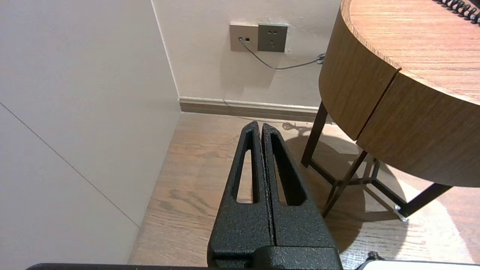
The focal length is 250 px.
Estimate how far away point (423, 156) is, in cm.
35.6
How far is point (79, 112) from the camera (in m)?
0.425
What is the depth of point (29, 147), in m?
0.327
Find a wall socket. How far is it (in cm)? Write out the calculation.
Location: (272, 32)
Endpoints: (271, 51), (273, 24)
Apparent size = sqrt((273 - 271)^2 + (51 - 24)^2) = 27 px
Actual size: about 8.7 cm
Depth = focal length * actual size / apparent size = 250 * 8.7 / 27 = 80.6 cm
